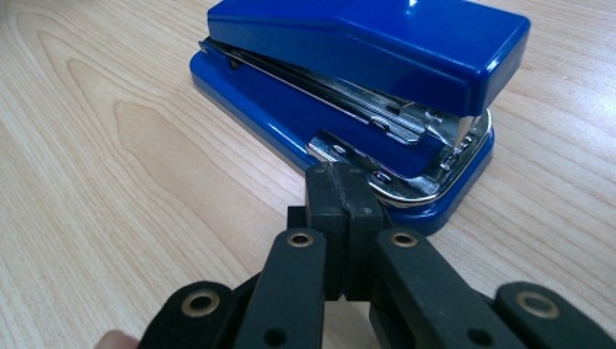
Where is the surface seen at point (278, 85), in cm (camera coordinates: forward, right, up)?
(13.0, -1.2, 3.7)

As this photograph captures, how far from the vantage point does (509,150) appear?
116mm

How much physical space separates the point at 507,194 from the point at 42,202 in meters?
0.183

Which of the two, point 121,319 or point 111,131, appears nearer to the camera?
point 121,319

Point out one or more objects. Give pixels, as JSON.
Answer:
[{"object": "glossy blue metal stapler", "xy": [363, 95]}]

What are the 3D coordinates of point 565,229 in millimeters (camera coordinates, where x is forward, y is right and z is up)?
(99, 82, -17)

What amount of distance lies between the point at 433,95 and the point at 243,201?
0.253ft

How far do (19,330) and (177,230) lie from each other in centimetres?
5.9

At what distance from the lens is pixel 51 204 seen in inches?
5.19

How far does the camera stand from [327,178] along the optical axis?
88mm

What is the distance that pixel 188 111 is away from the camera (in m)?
0.150

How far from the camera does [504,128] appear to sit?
121mm

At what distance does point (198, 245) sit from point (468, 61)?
0.100 metres

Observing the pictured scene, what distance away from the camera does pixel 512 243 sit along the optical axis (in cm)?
9.9

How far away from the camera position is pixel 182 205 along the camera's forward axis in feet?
0.403

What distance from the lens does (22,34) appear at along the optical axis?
0.209 m

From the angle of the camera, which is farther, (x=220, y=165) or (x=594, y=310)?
(x=220, y=165)

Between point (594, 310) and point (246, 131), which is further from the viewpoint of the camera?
point (246, 131)
